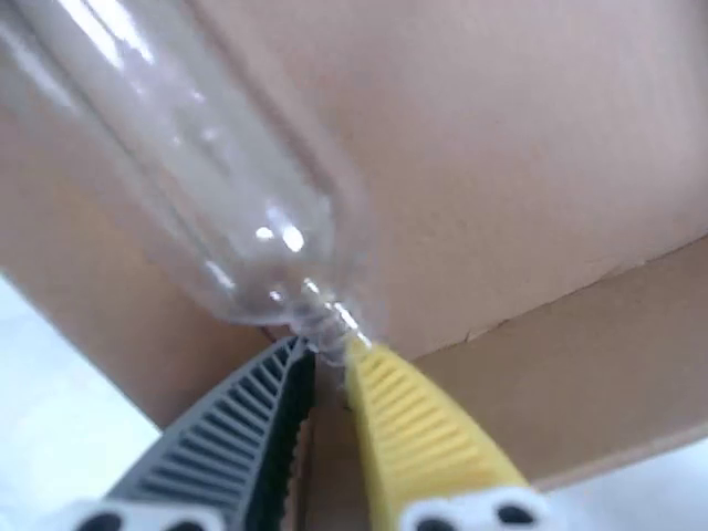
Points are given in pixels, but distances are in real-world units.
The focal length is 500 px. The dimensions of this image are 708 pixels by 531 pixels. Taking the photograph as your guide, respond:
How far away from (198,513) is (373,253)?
0.279 ft

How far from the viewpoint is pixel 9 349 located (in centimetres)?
15.4

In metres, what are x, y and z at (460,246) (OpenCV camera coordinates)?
(0.030, -0.006, 0.141)

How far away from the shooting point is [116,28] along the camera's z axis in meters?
0.127

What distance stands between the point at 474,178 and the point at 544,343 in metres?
0.048

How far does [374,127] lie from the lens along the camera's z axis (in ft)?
0.423

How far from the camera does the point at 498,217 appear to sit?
13.7 cm

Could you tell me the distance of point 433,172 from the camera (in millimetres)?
133

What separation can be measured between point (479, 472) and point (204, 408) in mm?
60

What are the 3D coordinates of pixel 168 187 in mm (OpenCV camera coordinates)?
(-53, -22, 142)

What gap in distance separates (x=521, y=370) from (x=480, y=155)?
0.057 meters

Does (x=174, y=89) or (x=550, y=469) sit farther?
(x=174, y=89)

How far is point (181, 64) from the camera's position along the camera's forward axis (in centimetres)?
13.2

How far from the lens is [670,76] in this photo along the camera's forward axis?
124mm

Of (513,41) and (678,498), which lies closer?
(513,41)

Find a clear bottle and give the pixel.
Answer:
[189, 155]

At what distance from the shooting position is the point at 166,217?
14.2 cm

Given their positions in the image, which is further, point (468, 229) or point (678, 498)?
point (678, 498)
